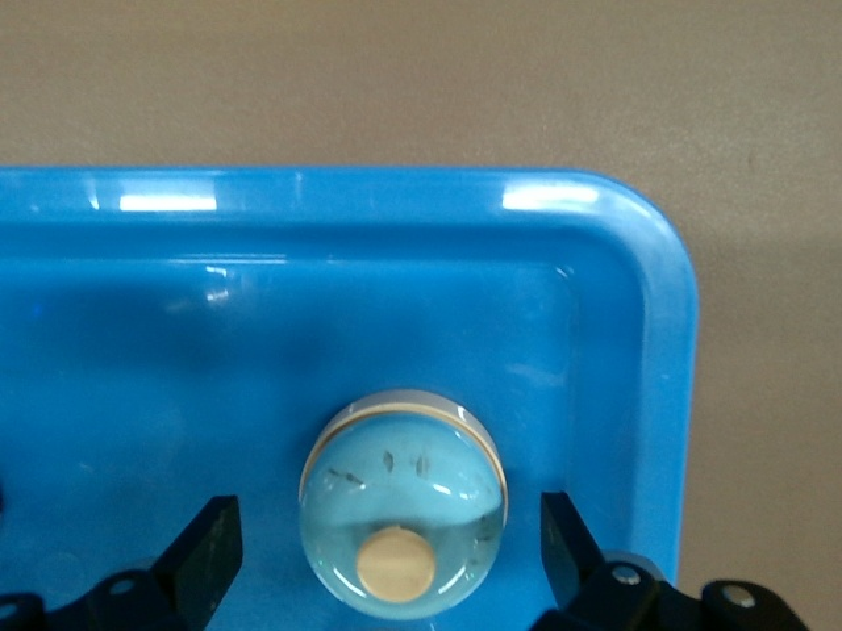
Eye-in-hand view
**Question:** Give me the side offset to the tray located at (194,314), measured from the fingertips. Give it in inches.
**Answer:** Close to 2.4 in left.

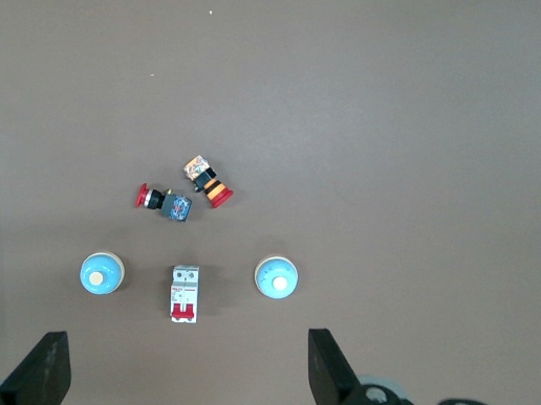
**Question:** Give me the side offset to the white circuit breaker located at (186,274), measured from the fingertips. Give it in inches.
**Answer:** Close to 1.1 in left.

